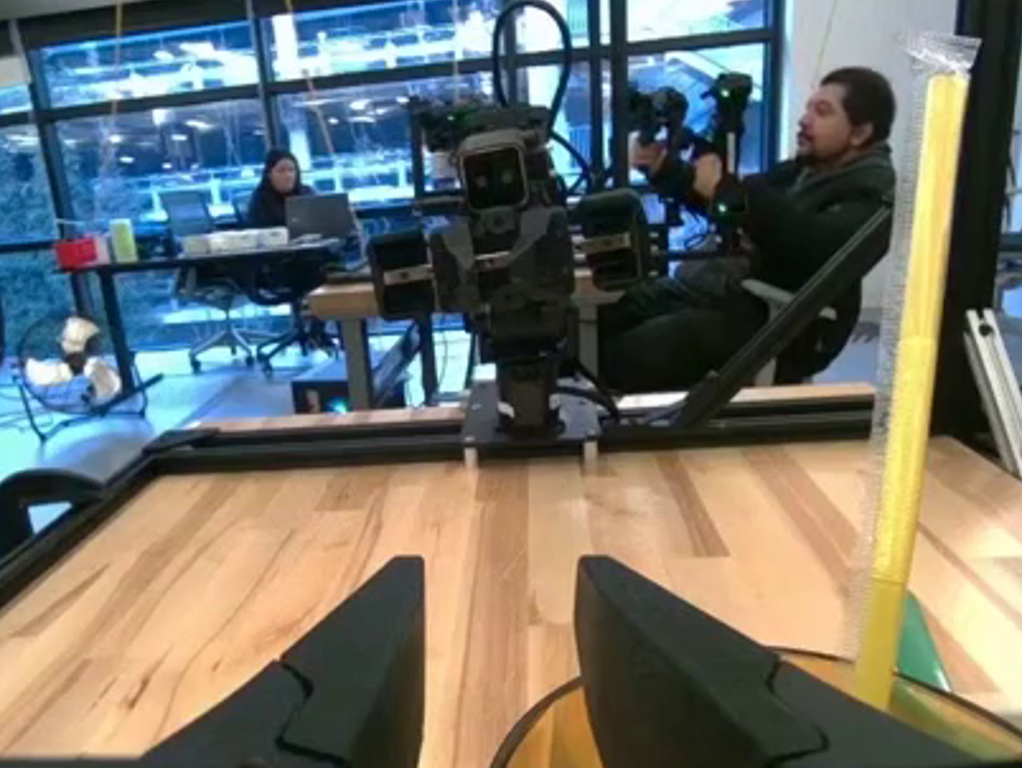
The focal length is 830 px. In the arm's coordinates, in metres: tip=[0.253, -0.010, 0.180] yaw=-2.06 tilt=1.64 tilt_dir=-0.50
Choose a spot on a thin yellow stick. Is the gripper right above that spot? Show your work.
Thin yellow stick: pixel (947, 87)
Spot straight below the gripper: below the image
Error right in the image ≈ 0.089 m
Error up in the image ≈ 0.058 m
Image right, in the arm's axes = (cos(yaw), sin(yaw)) = (cos(-2.06), sin(-2.06)) = (-0.470, -0.883)
Image up, in the arm's axes = (-sin(yaw), cos(yaw)) = (0.883, -0.470)
Move = error right * image right + error up * image up = 0.089 * (-0.470, -0.883) + 0.058 * (0.883, -0.470) = (0.009, -0.106) m
New position = tip + move = (0.253, -0.010) + (0.009, -0.106) = (0.262, -0.116) m
Length of the move = sqrt(0.009^2 + (-0.106)^2) = 0.106 m
Lined up (within 0.02 m)? 0.106 >= 0.02, so no
